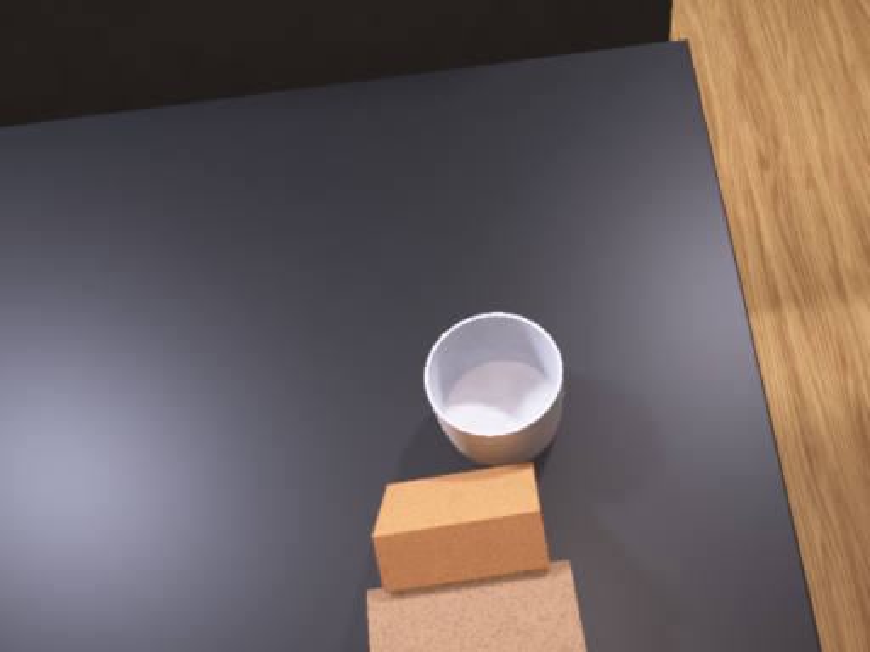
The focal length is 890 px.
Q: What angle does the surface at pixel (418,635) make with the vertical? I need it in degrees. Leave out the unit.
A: 90
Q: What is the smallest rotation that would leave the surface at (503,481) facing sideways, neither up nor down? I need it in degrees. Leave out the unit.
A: 42
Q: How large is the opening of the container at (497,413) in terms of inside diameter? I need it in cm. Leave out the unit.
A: 9.0
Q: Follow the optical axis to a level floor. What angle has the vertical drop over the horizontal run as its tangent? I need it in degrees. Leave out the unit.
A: 57
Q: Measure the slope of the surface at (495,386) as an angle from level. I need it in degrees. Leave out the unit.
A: 0
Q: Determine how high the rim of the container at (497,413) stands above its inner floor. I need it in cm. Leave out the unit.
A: 6.0
